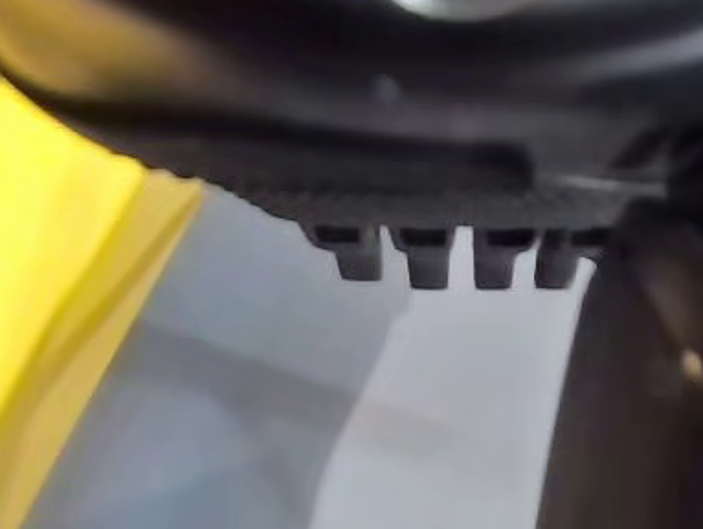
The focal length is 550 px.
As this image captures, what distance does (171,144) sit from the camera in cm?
6.0

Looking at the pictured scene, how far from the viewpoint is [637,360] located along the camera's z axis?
0.047 meters

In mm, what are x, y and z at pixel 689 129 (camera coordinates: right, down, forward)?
(29, -12, 44)

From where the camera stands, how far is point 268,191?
2.69 inches

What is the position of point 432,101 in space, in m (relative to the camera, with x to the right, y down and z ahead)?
(0.007, -0.014, 0.048)

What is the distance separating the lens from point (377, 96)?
0.159 ft

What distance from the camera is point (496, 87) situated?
4.6 cm

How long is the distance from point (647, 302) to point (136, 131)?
0.050 m

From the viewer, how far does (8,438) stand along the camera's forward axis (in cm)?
41.9

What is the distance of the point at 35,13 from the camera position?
0.052 m

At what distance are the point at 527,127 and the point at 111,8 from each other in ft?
0.110

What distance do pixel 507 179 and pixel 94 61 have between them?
0.037m

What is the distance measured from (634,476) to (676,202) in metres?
0.027

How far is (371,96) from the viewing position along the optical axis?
4.9 centimetres

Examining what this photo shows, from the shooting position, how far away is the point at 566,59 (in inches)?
1.69

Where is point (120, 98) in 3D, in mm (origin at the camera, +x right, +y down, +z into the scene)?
(-19, -14, 56)
